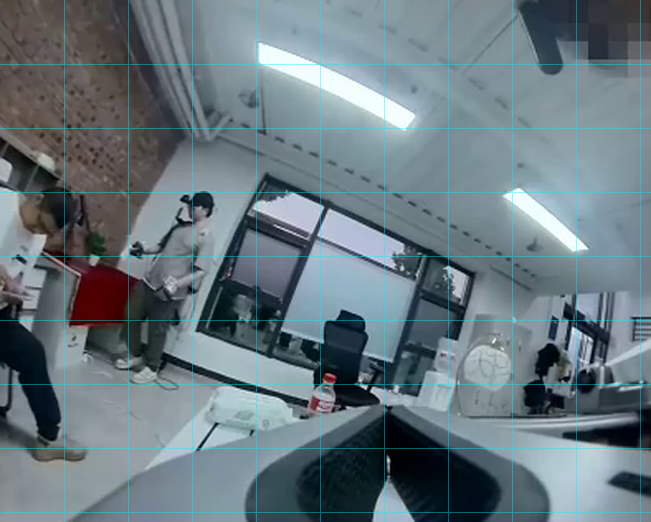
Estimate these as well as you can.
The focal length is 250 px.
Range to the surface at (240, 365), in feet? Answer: 9.3 ft
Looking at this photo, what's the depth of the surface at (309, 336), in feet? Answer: 10.3 ft
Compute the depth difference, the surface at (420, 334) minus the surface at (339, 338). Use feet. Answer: 3.2 ft
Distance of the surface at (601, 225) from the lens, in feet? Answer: 5.0 ft
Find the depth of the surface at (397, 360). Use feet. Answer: 10.6 ft
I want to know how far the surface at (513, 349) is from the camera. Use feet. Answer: 9.1 ft
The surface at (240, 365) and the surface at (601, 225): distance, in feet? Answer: 13.9 ft
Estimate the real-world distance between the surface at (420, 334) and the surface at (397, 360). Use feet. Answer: 1.7 ft
